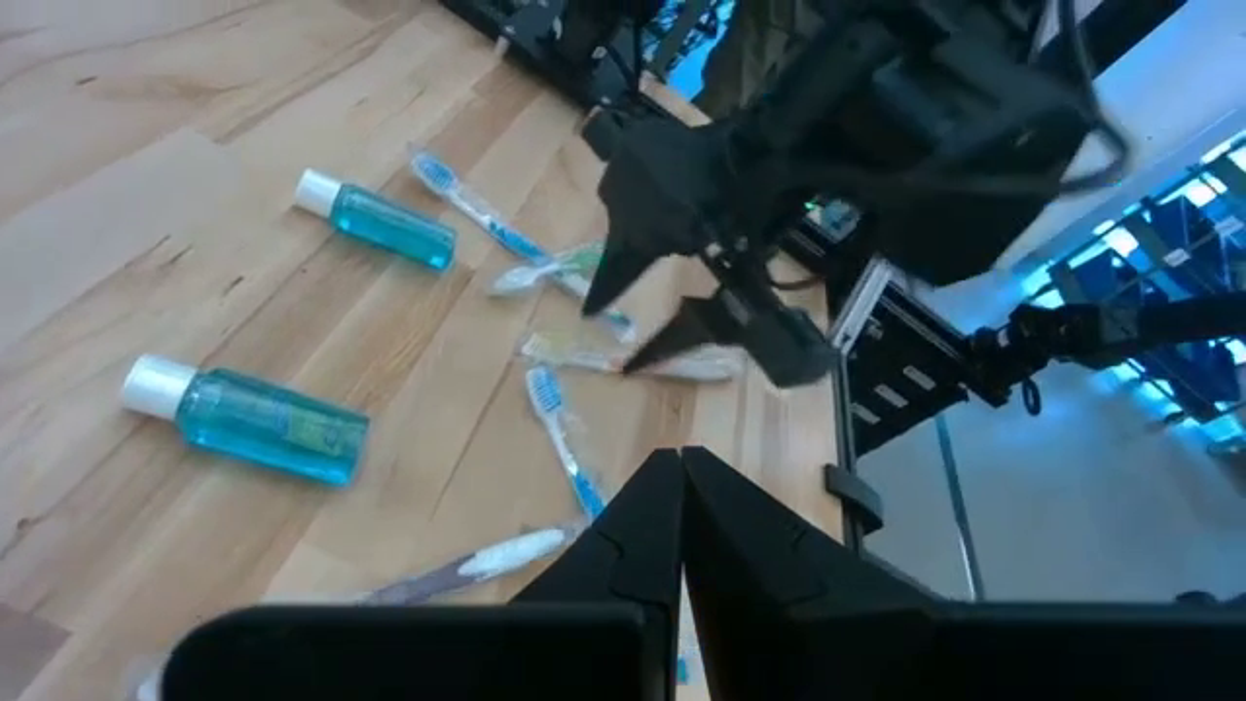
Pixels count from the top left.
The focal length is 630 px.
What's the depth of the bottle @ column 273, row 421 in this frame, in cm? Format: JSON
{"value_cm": 26.1}
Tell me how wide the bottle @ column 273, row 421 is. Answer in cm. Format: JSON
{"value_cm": 3.3}
